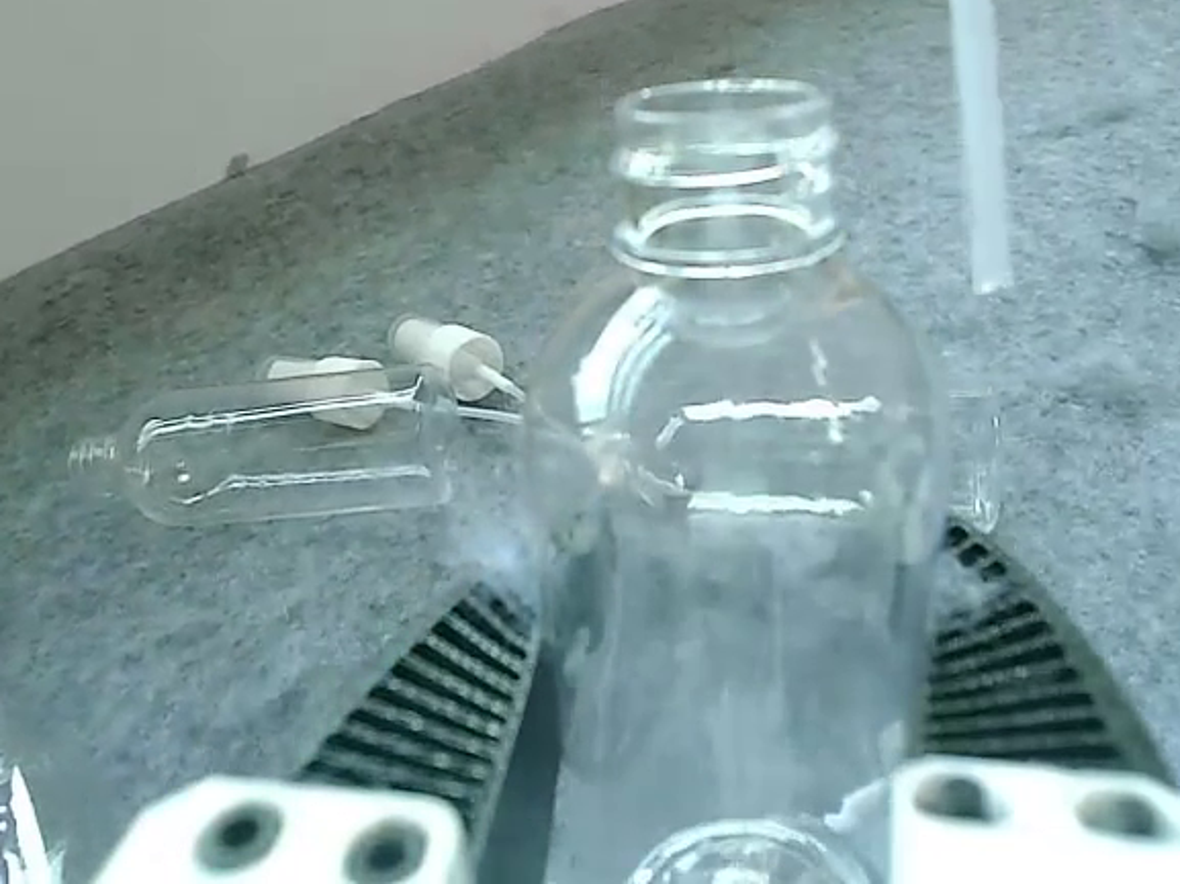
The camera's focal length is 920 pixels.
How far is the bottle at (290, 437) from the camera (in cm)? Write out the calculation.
Physical size ≈ 13.1 cm
Edges: (69, 456), (456, 424)
Size in the image = √((456 - 69)² + (456 - 424)²) = 388 px
Depth = focal length · physical size / size in the image = 920 · 13.1 / 388 = 31.1 cm
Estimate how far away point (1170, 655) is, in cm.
21.4
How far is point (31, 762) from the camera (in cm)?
22.4
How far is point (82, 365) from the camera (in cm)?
34.7
